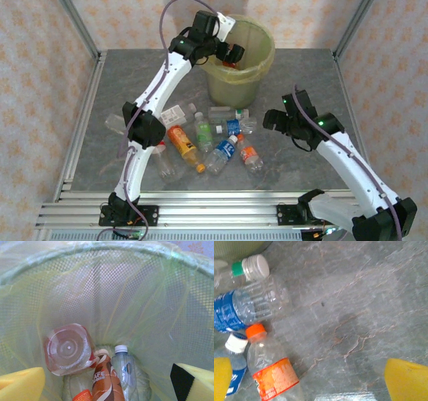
In the gripper's forward direction, the gap from the tips to the blue-labelled bottle @ 239,359 measures 13.0 cm.
In the camera picture, the jaws need to travel toward the orange-labelled bottle @ 275,377 by going down.
From the hand's current position, the blue-labelled bottle @ 239,359 is to the left.
The image puts the orange-labelled bottle @ 275,377 at a depth of 22.9 cm.
Measured against the claw, the orange-labelled bottle @ 275,377 lies left.
